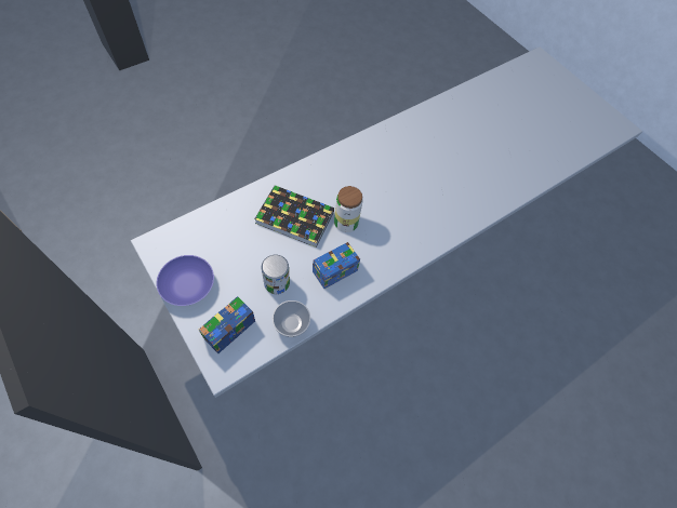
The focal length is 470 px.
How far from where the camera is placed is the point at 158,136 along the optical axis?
257.5 cm

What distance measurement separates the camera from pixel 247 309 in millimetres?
1218

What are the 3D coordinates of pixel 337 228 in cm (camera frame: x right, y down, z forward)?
(-0.2, -7.8, 143.2)

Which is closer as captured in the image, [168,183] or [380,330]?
[380,330]

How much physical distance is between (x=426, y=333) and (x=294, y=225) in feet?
3.33

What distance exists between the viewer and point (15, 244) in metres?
1.02

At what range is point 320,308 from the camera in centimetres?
131.5

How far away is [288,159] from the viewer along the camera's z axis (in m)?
2.56

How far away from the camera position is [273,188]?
146.5 centimetres

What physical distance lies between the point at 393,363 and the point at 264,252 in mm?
955

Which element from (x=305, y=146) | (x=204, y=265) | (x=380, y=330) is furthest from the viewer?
(x=305, y=146)

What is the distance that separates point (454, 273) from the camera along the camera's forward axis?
229.7cm

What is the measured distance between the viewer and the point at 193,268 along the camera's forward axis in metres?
1.34

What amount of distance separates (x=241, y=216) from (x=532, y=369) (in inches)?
58.42

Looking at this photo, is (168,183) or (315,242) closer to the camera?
(315,242)

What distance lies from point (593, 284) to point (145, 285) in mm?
2168

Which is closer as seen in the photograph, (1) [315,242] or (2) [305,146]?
(1) [315,242]

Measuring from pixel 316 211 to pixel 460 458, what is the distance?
1.21m

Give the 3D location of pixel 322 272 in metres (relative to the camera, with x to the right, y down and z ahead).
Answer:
(-0.044, 0.052, 1.283)

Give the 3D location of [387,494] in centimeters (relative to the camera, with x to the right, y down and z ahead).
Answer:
(19.1, 93.8, 181.7)

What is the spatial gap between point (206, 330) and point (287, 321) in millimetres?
220

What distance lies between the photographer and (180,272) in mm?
1330

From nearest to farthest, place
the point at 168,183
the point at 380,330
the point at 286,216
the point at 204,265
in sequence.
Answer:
1. the point at 204,265
2. the point at 286,216
3. the point at 380,330
4. the point at 168,183
